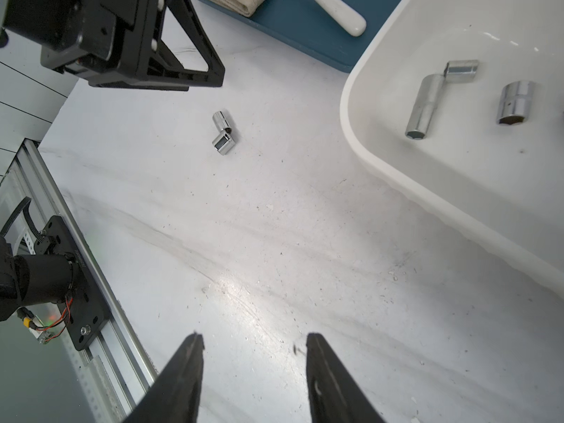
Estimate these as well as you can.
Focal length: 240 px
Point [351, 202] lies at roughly 23.4 cm from the camera.
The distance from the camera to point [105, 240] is 31.7 cm.
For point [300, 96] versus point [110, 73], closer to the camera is point [110, 73].
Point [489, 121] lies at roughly 21.3 cm from the camera.
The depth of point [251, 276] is 25.0 cm.
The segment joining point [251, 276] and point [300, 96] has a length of 19.1 cm.
